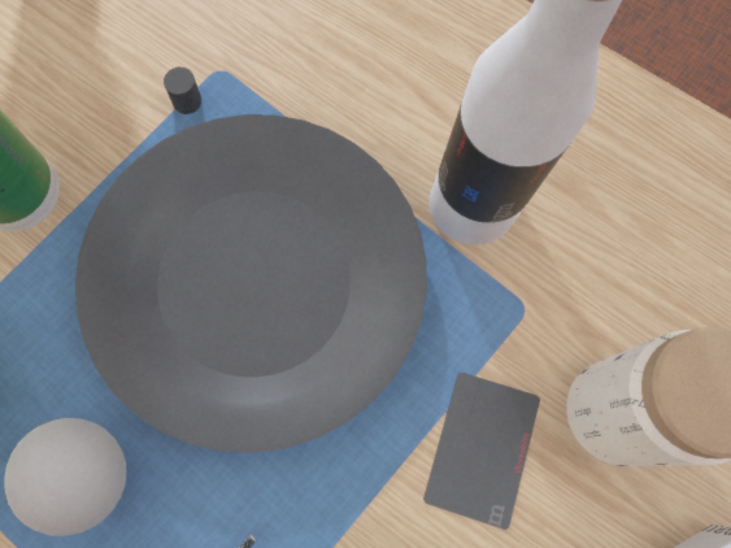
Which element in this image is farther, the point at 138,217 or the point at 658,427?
the point at 138,217

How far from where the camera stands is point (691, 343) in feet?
1.03

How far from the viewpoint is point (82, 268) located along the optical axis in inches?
15.89

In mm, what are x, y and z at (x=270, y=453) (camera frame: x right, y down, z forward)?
(-60, 114, 396)

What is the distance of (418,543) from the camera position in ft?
1.26

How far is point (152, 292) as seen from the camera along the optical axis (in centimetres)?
41.9

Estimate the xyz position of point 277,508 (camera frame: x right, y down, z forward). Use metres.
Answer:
(-0.055, 0.146, 0.387)

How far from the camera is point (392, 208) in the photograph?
42.9 cm

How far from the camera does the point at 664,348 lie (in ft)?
1.03

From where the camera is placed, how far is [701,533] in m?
0.39

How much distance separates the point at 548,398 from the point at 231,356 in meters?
0.20

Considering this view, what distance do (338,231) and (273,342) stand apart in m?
0.09

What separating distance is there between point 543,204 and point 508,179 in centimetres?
11.6

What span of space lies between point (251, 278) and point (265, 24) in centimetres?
20.2

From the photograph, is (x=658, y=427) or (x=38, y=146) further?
(x=38, y=146)

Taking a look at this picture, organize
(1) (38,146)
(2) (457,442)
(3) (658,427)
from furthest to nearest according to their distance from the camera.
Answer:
(1) (38,146) > (2) (457,442) > (3) (658,427)

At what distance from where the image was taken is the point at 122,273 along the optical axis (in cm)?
41.5
